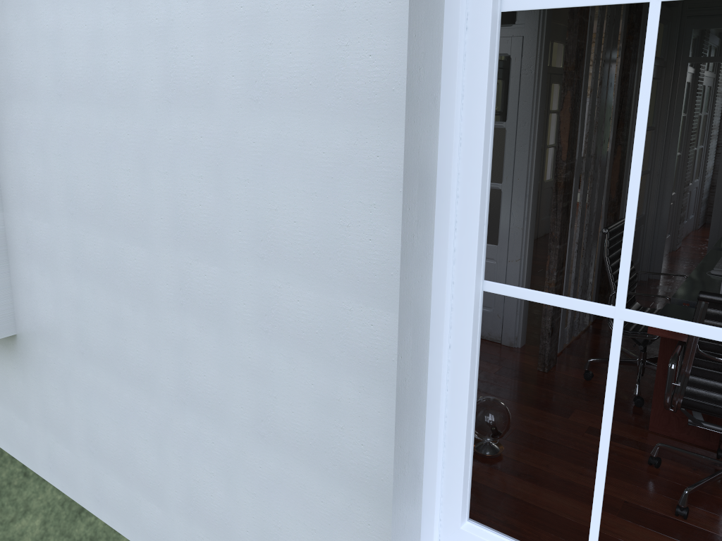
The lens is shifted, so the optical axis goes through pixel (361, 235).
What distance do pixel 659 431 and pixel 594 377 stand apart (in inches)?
27.8

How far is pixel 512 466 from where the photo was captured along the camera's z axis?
122 inches

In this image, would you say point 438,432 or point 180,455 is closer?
point 438,432

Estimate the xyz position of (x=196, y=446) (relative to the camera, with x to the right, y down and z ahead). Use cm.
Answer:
(-57, 73, 216)

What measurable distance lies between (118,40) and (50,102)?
512 mm

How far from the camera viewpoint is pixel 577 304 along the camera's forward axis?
46.3 inches

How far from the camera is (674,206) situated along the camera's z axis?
7.32 metres

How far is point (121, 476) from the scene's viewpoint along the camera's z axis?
251cm

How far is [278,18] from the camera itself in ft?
5.32

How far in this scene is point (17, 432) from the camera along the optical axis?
3039 millimetres

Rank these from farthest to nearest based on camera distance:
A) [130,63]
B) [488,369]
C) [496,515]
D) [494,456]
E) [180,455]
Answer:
1. [488,369]
2. [494,456]
3. [496,515]
4. [180,455]
5. [130,63]

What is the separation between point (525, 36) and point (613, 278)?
5.48 ft

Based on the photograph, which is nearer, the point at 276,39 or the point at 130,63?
the point at 276,39

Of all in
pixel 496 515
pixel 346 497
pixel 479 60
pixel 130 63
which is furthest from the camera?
pixel 496 515

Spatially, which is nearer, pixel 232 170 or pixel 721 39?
pixel 232 170

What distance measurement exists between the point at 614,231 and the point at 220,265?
2.78 meters

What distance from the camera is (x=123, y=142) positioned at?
6.96ft

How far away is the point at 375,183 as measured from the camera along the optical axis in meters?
1.53

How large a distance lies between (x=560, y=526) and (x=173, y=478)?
1623mm

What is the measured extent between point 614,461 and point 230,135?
2572 mm

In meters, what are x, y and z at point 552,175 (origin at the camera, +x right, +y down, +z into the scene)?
(2.54, -0.80, 8.27)

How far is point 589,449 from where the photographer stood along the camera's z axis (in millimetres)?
3252

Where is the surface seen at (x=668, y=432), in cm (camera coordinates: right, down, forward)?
(166, 107, 338)
